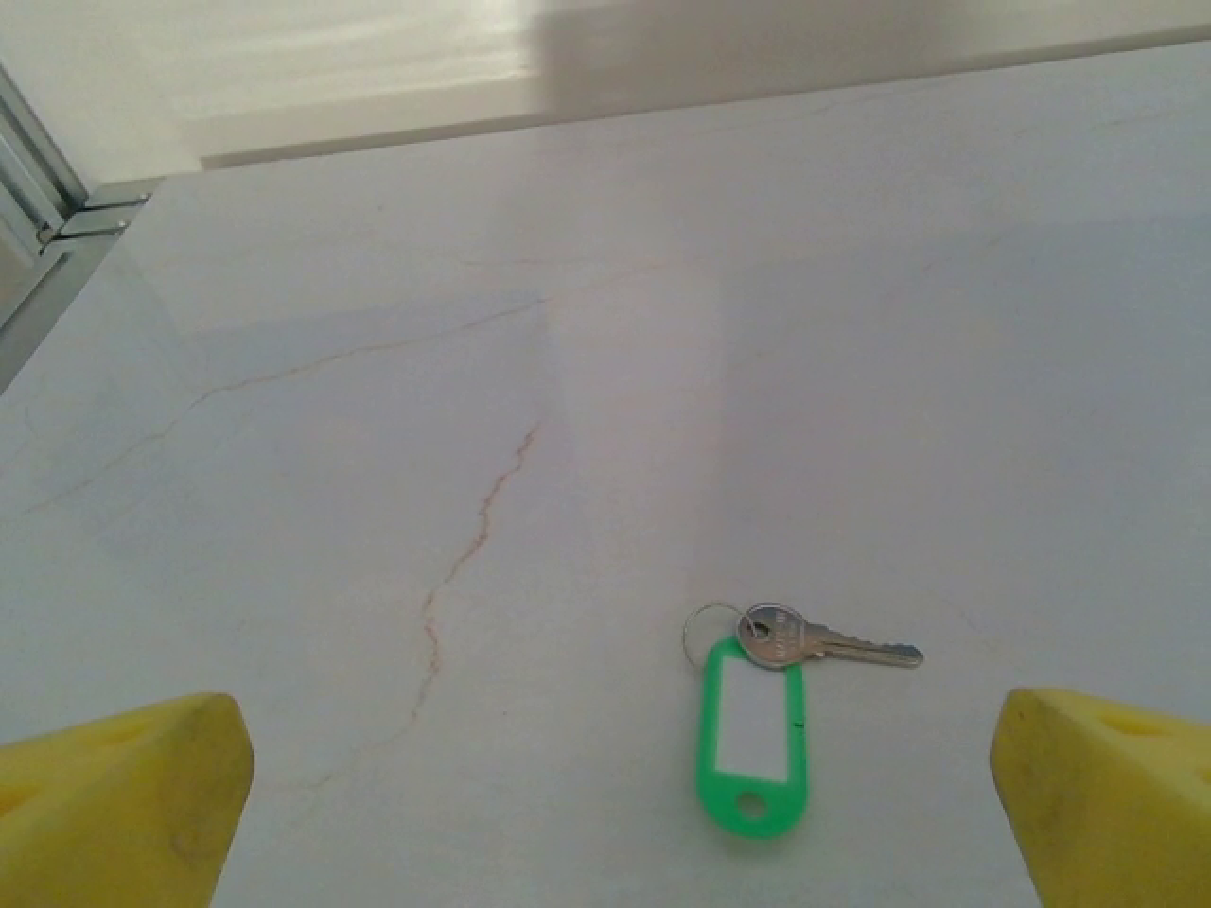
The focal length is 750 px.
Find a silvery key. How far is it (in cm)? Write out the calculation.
Pixel: (833, 646)
Endpoints: (737, 628), (895, 667)
Apparent size = √((895 - 737)² + (667 - 628)²) = 163 px
Real size ≈ 3.6 cm
Depth = focal length · real size / apparent size = 750 · 3.6 / 163 = 16.6 cm
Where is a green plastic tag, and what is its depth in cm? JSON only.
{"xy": [754, 734], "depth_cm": 15.6}
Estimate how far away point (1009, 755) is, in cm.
9.1
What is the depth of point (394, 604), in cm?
19.5
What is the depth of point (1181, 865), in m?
0.065
